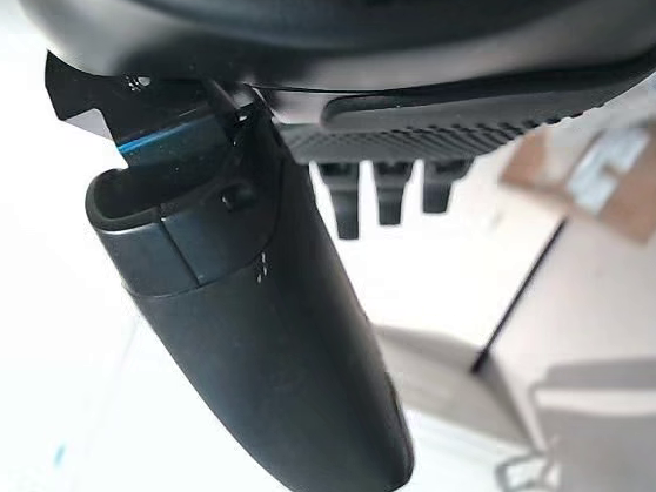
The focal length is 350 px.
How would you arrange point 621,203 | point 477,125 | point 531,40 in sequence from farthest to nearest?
point 621,203
point 477,125
point 531,40

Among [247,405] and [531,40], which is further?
[247,405]

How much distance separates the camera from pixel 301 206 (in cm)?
7.1

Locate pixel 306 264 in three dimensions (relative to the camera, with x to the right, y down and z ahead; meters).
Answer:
(-0.004, 0.004, 0.070)

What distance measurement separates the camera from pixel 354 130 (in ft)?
0.25

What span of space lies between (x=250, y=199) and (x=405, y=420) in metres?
0.08

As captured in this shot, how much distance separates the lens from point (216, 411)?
74mm

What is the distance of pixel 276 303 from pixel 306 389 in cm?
2.2

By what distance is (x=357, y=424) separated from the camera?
0.08m

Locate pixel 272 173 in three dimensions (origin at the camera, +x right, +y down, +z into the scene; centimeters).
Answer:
(-1.0, -1.3, 6.5)

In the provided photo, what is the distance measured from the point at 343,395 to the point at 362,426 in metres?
0.01

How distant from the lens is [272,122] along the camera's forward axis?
6.9cm

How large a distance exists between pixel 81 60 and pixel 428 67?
0.169 ft

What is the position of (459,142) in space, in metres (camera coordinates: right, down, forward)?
(0.029, -0.023, 0.079)

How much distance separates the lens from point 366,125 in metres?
0.07

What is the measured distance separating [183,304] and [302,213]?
0.090ft

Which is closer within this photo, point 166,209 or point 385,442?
point 166,209

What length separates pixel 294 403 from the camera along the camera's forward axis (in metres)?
0.07

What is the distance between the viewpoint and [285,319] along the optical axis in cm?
6.7

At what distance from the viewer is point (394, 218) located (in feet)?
0.57

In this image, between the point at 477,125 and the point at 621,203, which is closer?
the point at 477,125

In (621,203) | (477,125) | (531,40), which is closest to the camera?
(531,40)

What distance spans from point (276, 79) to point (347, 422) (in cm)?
7.1
